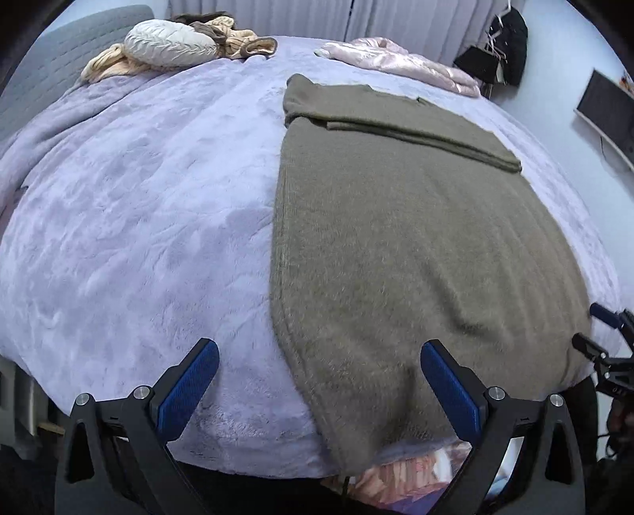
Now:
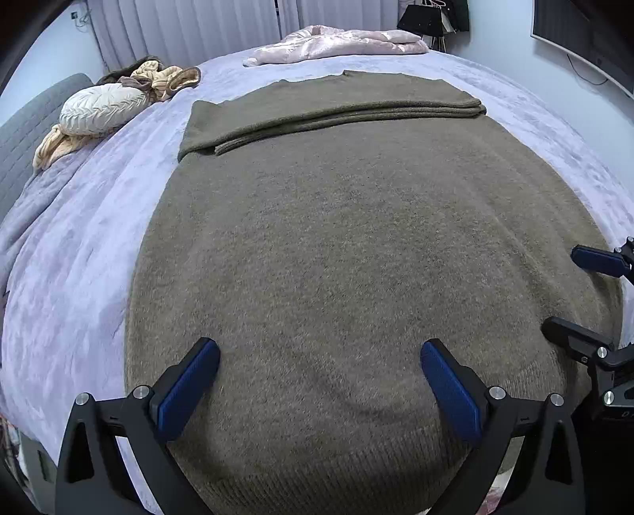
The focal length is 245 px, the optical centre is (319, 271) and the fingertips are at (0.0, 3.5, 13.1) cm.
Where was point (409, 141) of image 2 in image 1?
[472, 177]
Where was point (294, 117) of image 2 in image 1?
[398, 127]
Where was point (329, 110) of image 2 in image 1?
[420, 131]
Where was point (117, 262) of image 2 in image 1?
[248, 178]
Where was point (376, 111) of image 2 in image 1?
[449, 144]
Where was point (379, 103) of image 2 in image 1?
[452, 140]
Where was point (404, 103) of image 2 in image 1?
[469, 146]
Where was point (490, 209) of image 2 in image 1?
[519, 239]
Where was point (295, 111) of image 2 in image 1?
[397, 122]
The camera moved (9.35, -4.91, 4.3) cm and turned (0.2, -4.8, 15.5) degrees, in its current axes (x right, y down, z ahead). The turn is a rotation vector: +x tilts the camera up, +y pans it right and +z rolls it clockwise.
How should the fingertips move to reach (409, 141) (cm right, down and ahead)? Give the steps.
Same point in image 1: (472, 177)
Lens distortion: too large to triangulate
Estimated depth ≈ 19.0 cm
Right of the camera ≈ 8.2 cm
Down from the camera ≈ -11.8 cm
Offset = (right, down, depth) - fingertips = (8.2, -11.8, 19.0) - (0.0, 3.5, 13.1) = (8.2, -15.3, 5.9) cm
If I closed now, would that point be between the fingertips? no
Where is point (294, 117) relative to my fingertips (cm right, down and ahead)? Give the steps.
Same point in image 1: (398, 127)
Lens distortion: too large to triangulate
Estimated depth ≈ 21.2 cm
Right of the camera ≈ -2.6 cm
Down from the camera ≈ -15.6 cm
Offset = (right, down, depth) - fingertips = (-2.6, -15.6, 21.2) - (0.0, 3.5, 13.1) = (-2.6, -19.1, 8.1) cm
If I closed now, would that point be between the fingertips? no
